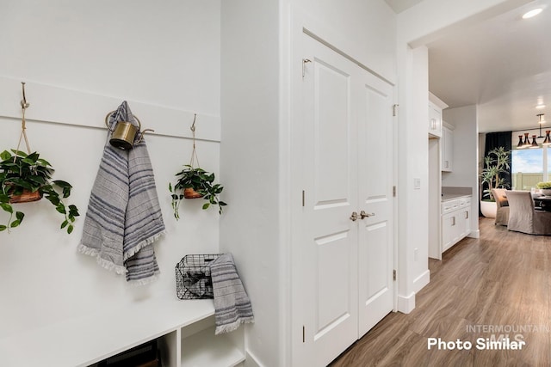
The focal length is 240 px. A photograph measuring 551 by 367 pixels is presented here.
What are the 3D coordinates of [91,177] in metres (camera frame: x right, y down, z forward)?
(-0.93, -0.03, 1.21)

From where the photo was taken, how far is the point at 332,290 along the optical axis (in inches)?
58.5

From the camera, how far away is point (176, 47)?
4.84 ft

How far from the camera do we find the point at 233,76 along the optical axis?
59.6 inches

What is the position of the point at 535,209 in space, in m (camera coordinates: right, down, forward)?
(5.31, 0.53, 4.88)

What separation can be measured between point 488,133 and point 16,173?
10.4m

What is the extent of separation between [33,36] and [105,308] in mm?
1345

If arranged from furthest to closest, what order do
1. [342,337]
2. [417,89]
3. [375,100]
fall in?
[417,89] > [375,100] > [342,337]

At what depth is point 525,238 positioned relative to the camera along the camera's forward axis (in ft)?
14.9

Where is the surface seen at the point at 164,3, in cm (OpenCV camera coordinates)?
(-66, -108, 143)

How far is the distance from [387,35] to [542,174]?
27.5 feet

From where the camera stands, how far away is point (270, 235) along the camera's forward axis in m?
1.24

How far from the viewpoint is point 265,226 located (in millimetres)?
1273

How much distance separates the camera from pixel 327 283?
57.1 inches

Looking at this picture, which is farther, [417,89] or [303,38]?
[417,89]

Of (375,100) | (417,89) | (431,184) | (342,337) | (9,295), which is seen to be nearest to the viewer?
(9,295)

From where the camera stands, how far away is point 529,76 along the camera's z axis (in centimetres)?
345

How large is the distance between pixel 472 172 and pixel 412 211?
3766mm

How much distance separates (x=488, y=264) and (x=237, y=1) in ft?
13.9

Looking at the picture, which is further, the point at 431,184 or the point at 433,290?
the point at 431,184

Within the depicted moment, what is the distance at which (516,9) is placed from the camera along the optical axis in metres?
2.10

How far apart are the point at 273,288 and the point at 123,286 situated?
82 cm

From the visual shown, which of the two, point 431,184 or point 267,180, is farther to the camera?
point 431,184
